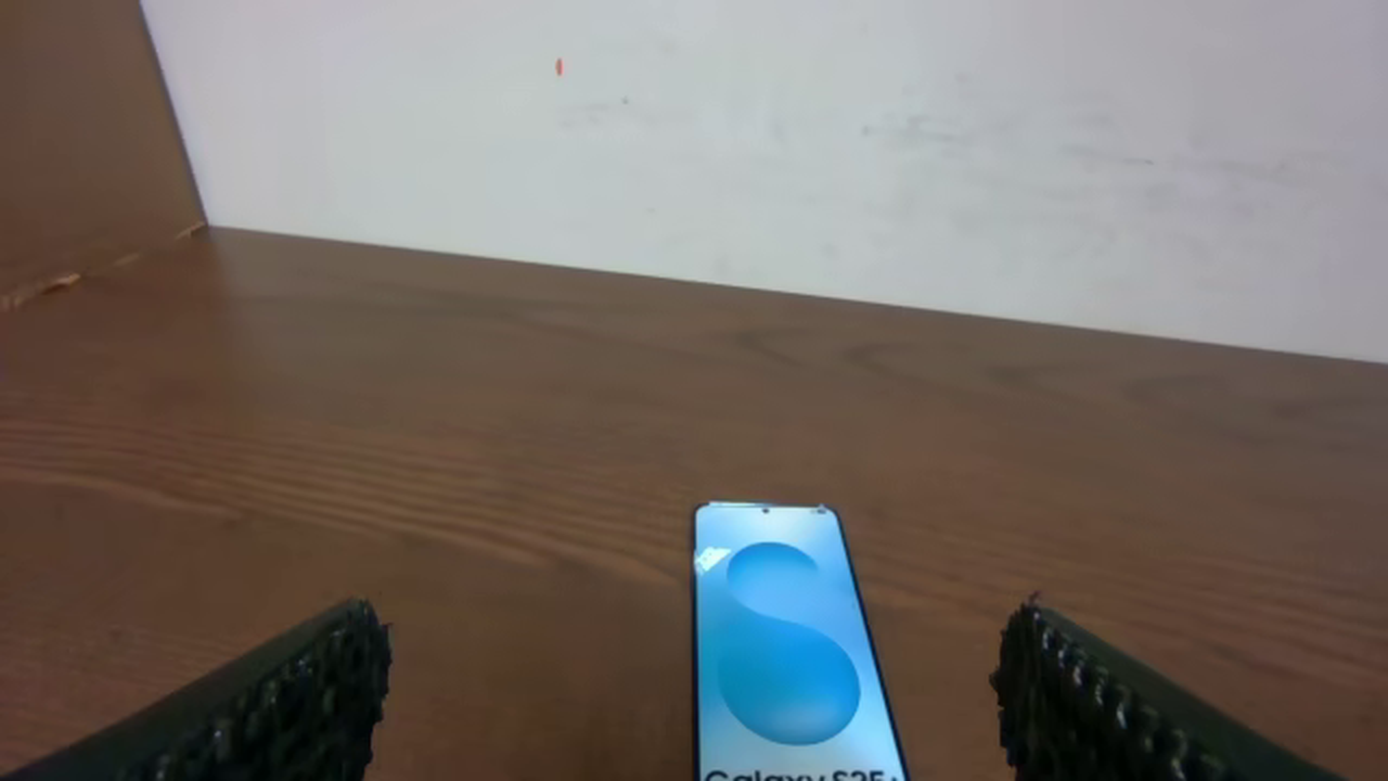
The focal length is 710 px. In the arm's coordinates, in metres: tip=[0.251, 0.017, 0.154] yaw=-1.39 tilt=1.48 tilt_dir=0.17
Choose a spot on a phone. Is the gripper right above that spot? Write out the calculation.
Phone: pixel (792, 712)
Where the gripper would land: below the image
Offset right in the image ≈ 0.048 m
Offset up in the image ≈ 0.100 m
Image right, in the arm's axes = (cos(yaw), sin(yaw)) = (cos(-1.39), sin(-1.39)) = (0.180, -0.984)
Image up, in the arm's axes = (-sin(yaw), cos(yaw)) = (0.984, 0.180)
Move = offset right × image right + offset up × image up = 0.048 × (0.180, -0.984) + 0.100 × (0.984, 0.180) = (0.107, -0.029) m
Goal = tip + move = (0.251, 0.017) + (0.107, -0.029) = (0.358, -0.012) m
Distance to move = √(0.107² + (-0.029)²) = 0.111 m
Lined up (within 0.02 m)? 0.111 ≥ 0.02, so no
